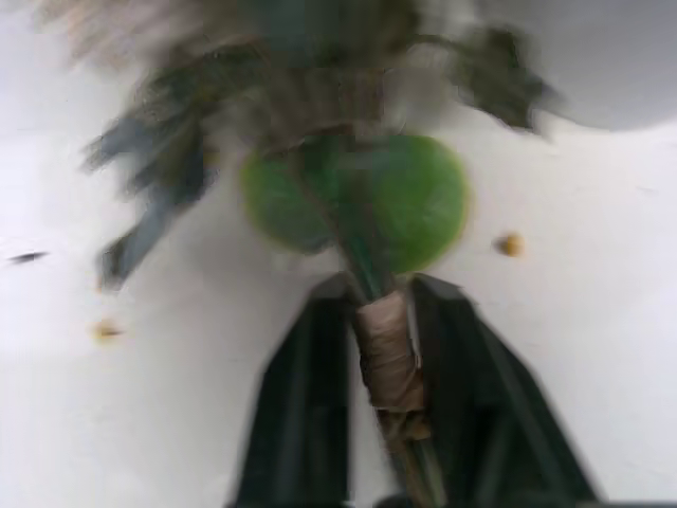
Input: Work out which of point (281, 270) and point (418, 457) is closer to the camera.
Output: Point (418, 457).
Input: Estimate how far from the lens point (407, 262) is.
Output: Around 0.100 metres.
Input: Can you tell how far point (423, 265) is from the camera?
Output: Around 0.114 metres.
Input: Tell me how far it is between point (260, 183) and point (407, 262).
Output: Around 0.043 metres.
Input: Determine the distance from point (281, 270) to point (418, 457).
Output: Around 0.056 metres.
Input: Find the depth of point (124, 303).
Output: Around 0.111 metres.
